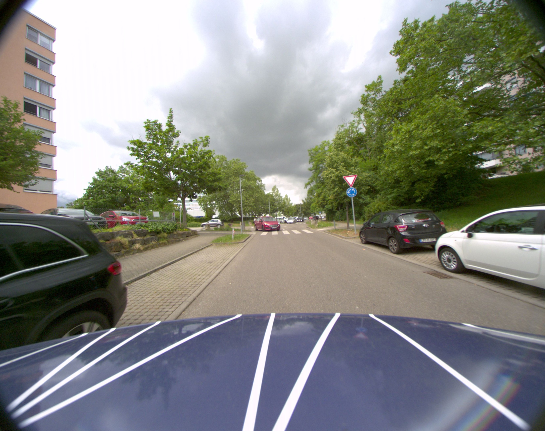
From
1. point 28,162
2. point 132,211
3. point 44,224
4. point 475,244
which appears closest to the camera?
point 475,244

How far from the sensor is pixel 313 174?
122ft

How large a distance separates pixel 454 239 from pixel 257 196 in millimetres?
43162

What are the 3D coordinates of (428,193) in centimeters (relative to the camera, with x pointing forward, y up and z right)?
(1399, 172, 1131)

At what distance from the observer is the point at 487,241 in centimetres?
385

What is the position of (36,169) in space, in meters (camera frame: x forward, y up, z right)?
(6.16, 1.54, -7.64)

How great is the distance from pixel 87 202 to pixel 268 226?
158 feet

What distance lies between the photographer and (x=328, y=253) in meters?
8.16

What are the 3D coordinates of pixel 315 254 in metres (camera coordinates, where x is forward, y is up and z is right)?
(8.17, -1.55, 1.78)

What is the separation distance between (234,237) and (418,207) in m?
14.3

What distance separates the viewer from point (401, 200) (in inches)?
584

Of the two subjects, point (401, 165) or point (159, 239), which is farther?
point (401, 165)

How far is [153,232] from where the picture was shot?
10.2 m

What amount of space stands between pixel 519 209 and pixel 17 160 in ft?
70.1

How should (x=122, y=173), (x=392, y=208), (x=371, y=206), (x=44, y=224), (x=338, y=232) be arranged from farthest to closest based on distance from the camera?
(x=122, y=173), (x=371, y=206), (x=392, y=208), (x=338, y=232), (x=44, y=224)

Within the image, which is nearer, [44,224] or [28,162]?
[28,162]

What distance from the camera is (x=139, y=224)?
37.9ft

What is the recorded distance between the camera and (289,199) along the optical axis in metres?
65.4

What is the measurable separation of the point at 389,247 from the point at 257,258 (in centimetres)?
491

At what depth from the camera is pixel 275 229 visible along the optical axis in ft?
64.5

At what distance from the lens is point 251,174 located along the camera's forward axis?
52596mm

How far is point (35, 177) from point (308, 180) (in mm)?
39403

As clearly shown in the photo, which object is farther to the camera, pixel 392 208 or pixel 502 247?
pixel 392 208
